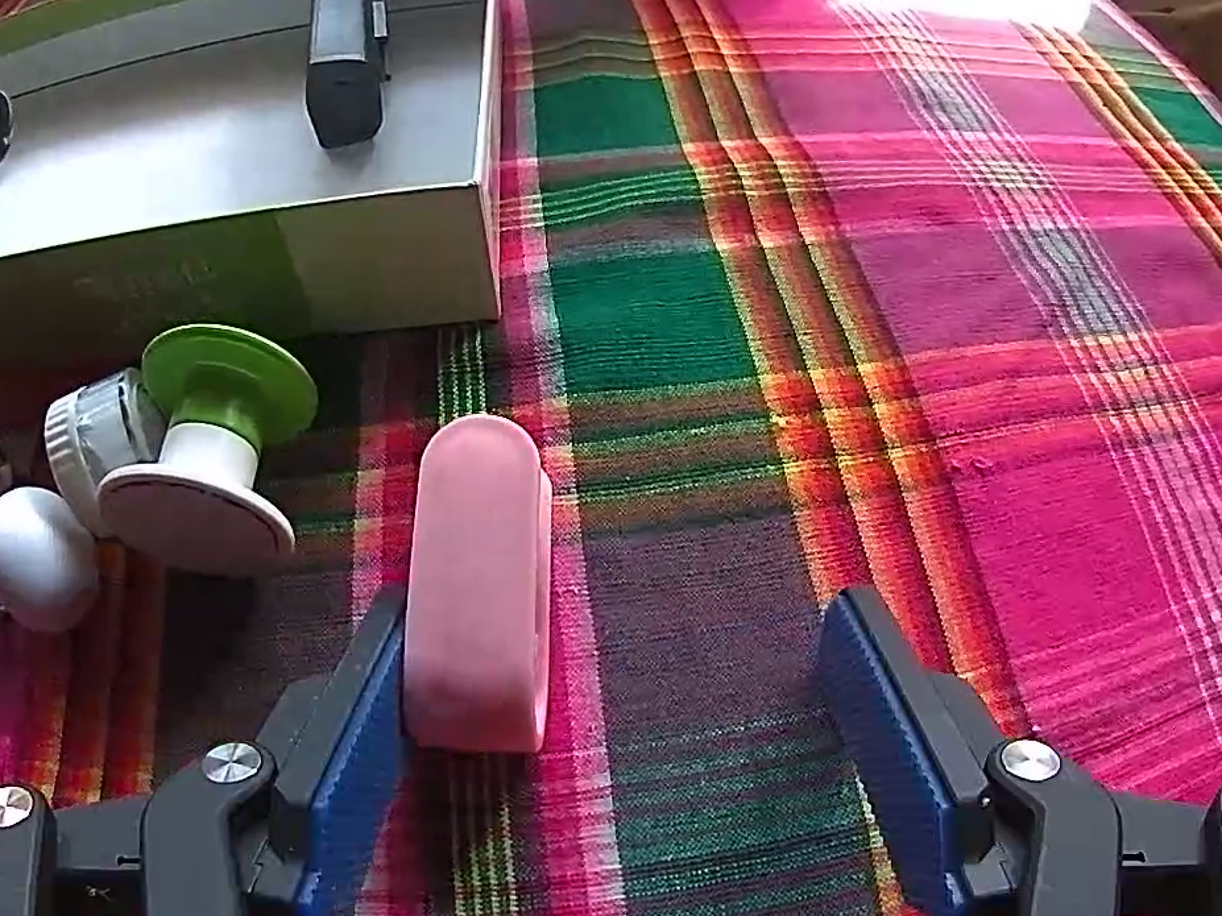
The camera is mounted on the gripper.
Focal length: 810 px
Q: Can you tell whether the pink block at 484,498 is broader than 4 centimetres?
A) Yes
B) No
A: B)
